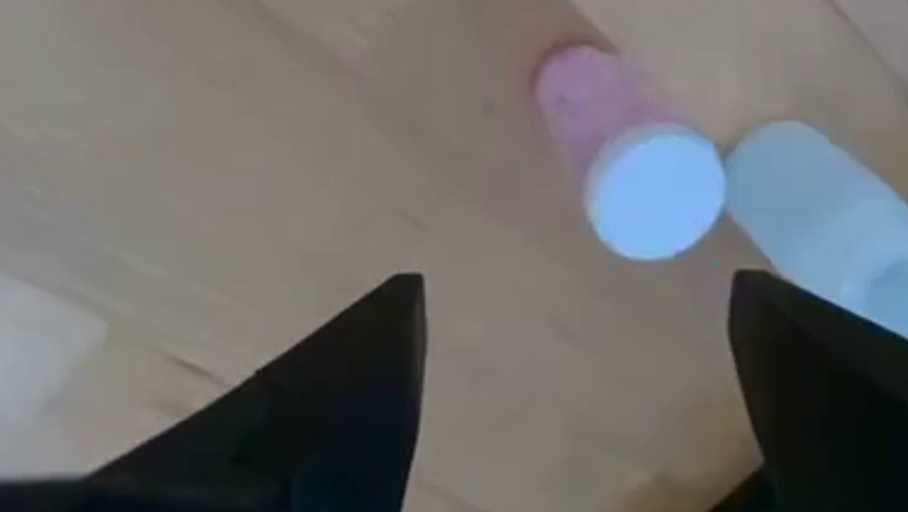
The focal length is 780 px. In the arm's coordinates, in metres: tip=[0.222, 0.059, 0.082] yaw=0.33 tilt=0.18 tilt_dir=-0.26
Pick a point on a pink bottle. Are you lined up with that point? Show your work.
Pink bottle: pixel (611, 131)
Where the gripper would land: (506, 71)
Error right in the image: about 0.013 m
Error up in the image: about 0.005 m (as if seen from straight overhead; perspective puts the point's pixel below the landing spot)
Image right, in the arm's axes = (cos(yaw), sin(yaw)) = (cos(0.33), sin(0.33)) = (0.946, 0.324)
Image up, in the arm's axes = (-sin(yaw), cos(yaw)) = (-0.324, 0.946)
Move = error right * image right + error up * image up = 0.013 * (0.946, 0.324) + 0.005 * (-0.324, 0.946) = (0.011, 0.009) m
New position = tip + move = (0.222, 0.059) + (0.011, 0.009) = (0.233, 0.068) m
Distance to move = sqrt(0.011^2 + 0.009^2) = 0.014 m
Lined up (within 0.02 m)? 0.014 < 0.02, so yes
